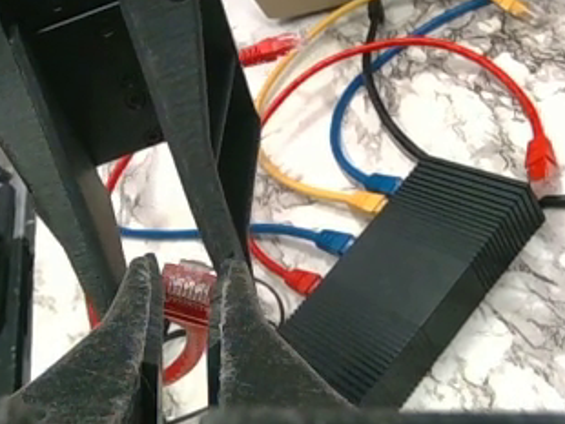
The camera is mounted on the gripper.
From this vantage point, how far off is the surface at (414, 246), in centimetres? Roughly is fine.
36
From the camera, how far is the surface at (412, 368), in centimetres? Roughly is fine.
33
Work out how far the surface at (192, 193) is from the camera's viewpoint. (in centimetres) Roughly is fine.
16
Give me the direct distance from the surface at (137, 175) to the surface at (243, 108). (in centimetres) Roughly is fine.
38
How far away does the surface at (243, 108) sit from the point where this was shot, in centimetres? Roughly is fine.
21
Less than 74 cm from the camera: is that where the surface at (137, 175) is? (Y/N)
Y
